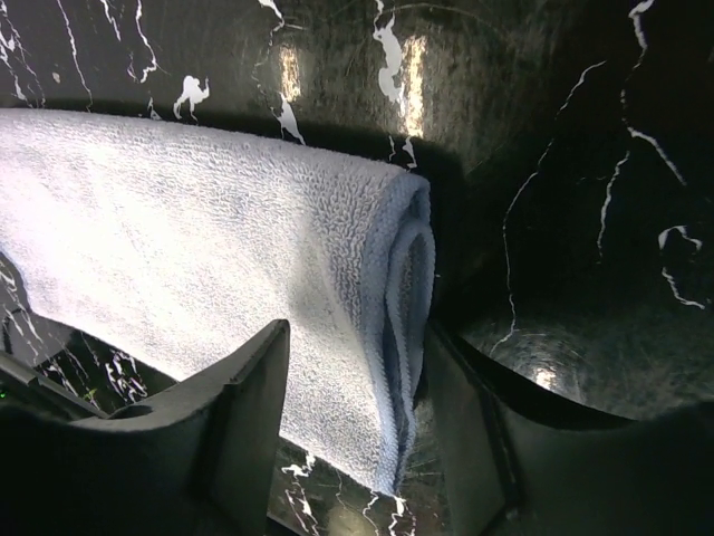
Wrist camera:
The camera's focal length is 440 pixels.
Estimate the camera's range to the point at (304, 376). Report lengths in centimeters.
Roughly 16.4 cm.
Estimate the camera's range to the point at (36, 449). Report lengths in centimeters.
Roughly 3.8 cm.
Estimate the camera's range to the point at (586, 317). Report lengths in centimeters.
Roughly 12.2 cm.
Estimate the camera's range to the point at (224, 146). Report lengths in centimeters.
Roughly 13.4 cm.
